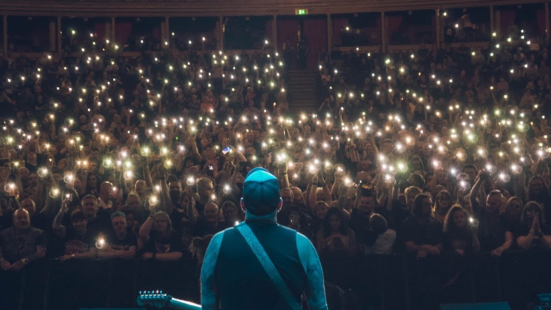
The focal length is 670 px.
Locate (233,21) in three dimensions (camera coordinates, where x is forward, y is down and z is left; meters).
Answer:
(31.51, -6.29, 1.98)

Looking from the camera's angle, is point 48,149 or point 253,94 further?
point 253,94

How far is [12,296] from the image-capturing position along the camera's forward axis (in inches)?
325

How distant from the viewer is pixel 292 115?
22666mm

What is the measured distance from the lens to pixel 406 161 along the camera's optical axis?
1269 centimetres

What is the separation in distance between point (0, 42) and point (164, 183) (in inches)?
936

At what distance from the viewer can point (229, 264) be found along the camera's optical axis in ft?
12.0

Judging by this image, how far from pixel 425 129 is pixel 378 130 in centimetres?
146

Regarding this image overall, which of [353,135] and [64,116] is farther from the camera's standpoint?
[64,116]

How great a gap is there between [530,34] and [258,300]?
29471 millimetres

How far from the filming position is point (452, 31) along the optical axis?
29.3m

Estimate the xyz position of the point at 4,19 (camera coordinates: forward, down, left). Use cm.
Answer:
(2987, -610, 1223)

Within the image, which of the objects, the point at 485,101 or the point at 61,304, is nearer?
the point at 61,304

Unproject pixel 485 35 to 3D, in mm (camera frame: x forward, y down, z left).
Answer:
(29086, -5177, -9057)

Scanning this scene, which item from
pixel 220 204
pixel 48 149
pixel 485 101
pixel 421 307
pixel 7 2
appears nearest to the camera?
pixel 421 307

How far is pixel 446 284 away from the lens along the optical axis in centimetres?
820

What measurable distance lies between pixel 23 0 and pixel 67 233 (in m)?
23.8

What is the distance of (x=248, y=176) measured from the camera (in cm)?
409

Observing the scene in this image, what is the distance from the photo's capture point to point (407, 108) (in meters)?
19.4

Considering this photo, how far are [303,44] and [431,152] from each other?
1354cm

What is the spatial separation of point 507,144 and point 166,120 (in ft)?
30.0

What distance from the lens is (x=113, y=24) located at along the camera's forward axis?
3099 centimetres

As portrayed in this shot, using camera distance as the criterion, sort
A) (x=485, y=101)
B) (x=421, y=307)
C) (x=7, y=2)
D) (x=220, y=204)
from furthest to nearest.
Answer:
(x=7, y=2) → (x=485, y=101) → (x=220, y=204) → (x=421, y=307)
